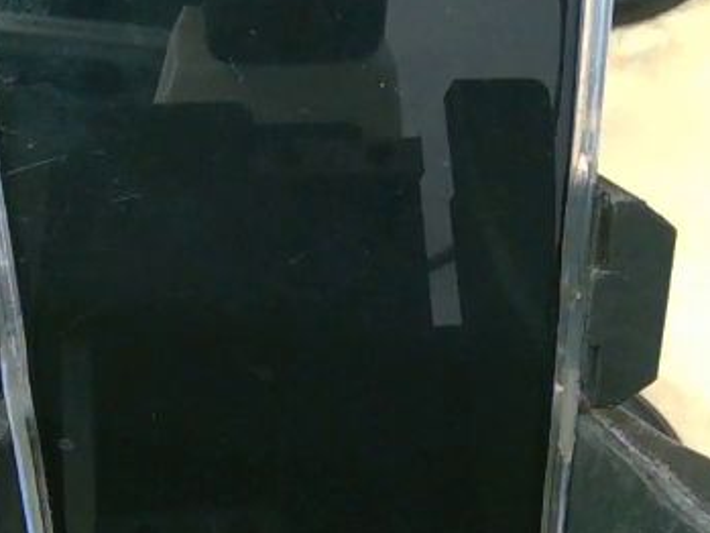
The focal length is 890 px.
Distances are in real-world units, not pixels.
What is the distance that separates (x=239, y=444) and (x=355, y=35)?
52mm

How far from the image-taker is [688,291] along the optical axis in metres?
0.324

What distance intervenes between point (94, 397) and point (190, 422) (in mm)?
12

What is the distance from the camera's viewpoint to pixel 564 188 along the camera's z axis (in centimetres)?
10.7

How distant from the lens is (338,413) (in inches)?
4.37

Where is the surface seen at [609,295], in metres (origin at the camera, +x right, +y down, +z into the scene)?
(0.032, 0.004, 0.113)

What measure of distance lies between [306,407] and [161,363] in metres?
0.019

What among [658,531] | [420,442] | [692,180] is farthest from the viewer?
[692,180]

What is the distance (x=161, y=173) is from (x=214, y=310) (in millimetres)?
17

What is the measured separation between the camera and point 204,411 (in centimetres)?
11.0

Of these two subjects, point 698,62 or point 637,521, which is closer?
point 637,521

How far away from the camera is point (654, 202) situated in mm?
339

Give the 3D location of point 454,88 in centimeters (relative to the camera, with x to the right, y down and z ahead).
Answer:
(1.1, -2.0, 10.2)

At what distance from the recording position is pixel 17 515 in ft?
0.358

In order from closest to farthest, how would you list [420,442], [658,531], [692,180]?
[658,531] < [420,442] < [692,180]

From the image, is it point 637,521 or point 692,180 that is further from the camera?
point 692,180

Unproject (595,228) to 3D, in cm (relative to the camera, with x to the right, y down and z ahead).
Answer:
(2.9, -0.5, 11.1)

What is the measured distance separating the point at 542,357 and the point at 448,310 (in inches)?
0.55

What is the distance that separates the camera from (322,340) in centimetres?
10.8

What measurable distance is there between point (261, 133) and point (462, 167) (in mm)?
24

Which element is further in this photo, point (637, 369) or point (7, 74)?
point (637, 369)

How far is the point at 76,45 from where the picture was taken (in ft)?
0.314

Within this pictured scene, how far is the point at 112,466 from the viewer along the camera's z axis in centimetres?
11.1
